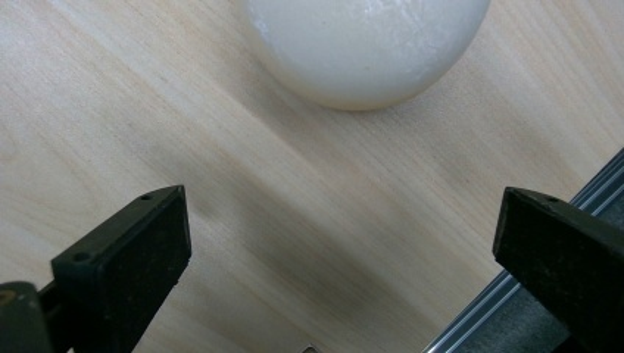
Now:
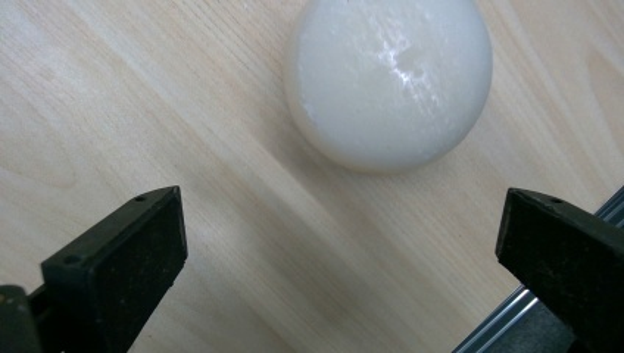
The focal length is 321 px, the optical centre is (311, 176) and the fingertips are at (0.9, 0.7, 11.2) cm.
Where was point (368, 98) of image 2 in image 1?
[335, 4]
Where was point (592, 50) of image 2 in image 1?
out of view
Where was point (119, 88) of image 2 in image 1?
[50, 37]
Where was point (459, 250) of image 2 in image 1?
[467, 197]
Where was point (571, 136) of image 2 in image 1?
[599, 51]
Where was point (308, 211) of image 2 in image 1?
[288, 164]
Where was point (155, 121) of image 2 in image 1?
[98, 73]
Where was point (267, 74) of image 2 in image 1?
[222, 4]
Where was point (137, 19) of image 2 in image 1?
out of view
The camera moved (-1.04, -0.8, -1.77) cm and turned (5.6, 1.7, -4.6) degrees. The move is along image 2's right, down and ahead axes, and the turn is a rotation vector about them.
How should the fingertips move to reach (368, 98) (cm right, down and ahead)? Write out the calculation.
Same point in image 1: (335, 4)
Lens distortion: small
With the camera's turn undone = (335, 4) rotated by (-5.6, -1.7, 4.6) degrees = (336, 45)
Disparity in y = 45 - 98 = -53 px
Pixels from centre = 45 - 176 = -131 px
Depth = (focal length * move down - pixels from centre * move ahead) / disparity = (321 * (-0.8) - (-131) * (-1.77)) / (-53) = (-256.8 - 231.87) / (-53) = -488.67 / (-53) = 9.2 cm
Right of the camera = (x - centre x) * depth / focal length = (368 - 311) * 9.2 / 321 = 1.6 cm
Down from the camera = (y - centre y) * depth / focal length = (98 - 176) * 9.2 / 321 = -2.2 cm
From the fingertips = (right, down, depth) - fingertips = (1.6, -2.2, 9.2) - (0.9, 0.7, 11.2) = (0.7, -2.9, -2.0) cm
Is that point where the fingertips would close? no
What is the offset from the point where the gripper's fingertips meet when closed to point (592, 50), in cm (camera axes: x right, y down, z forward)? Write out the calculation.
Same point in image 1: out of view, so can't triangulate
Depth by eye: about 13.9 cm
Right of the camera = (x - centre x) * depth / focal length = (592 - 311) * 13.9 / 321 = 12.2 cm
Down from the camera = (y - centre y) * depth / focal length = (50 - 176) * 13.9 / 321 = -5.5 cm
From the fingertips = (right, down, depth) - fingertips = (12.2, -5.5, 13.9) - (0.9, 0.7, 11.2) = (11.3, -6.2, 2.7) cm
Is that point where the fingertips would close? no
